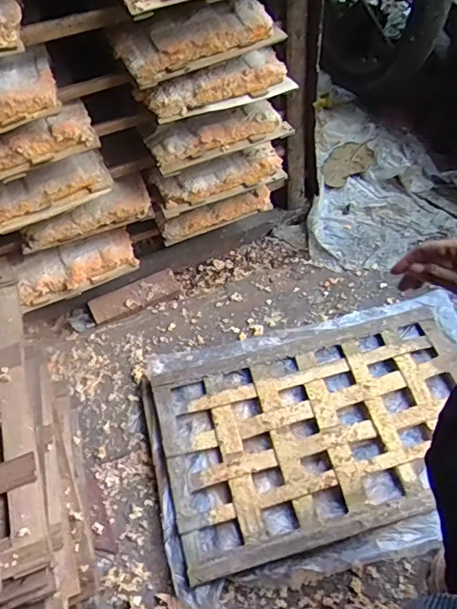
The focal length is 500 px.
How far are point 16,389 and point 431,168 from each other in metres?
0.907

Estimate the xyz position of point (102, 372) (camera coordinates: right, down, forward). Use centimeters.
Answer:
(-22.8, 12.3, 90.8)

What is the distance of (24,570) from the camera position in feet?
1.360

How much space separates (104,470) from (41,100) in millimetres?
565

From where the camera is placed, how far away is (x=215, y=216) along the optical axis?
90.1 cm

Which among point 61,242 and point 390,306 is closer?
point 61,242

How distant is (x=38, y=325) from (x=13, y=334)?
43.4 centimetres

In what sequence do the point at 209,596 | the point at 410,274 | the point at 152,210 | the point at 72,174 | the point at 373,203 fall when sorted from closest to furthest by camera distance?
1. the point at 410,274
2. the point at 209,596
3. the point at 72,174
4. the point at 152,210
5. the point at 373,203

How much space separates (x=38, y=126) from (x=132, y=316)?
1.287ft

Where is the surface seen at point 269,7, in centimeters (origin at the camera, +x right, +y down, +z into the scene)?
(5.9, -42.2, 68.9)

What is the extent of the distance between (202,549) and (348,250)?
605 mm

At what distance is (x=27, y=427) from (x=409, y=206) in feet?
2.773

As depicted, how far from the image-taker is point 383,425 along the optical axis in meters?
0.791

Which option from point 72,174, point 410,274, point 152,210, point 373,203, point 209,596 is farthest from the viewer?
point 373,203

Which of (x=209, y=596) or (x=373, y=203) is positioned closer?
(x=209, y=596)

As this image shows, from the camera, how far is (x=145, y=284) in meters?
0.985

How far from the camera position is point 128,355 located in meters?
0.920

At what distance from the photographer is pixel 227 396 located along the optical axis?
0.841 meters

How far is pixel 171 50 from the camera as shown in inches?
25.80

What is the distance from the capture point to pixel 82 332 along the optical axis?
94.6cm

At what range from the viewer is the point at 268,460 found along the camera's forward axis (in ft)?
2.537

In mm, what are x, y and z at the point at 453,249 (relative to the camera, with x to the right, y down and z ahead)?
(226, -55, 491)

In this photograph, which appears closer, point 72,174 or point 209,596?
point 209,596
